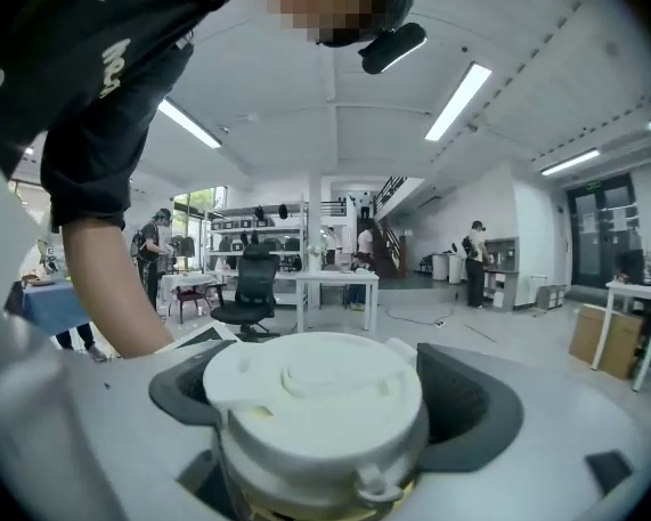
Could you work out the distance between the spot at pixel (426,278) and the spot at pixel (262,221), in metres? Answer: 4.388 m.
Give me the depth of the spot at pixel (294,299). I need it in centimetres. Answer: 327.2 cm.
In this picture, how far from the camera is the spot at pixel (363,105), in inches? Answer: 67.6 in.
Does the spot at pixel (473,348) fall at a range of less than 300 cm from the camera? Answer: Yep.
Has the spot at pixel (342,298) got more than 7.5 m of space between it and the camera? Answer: Nope.
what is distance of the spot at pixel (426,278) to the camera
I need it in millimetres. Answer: 4383 mm.
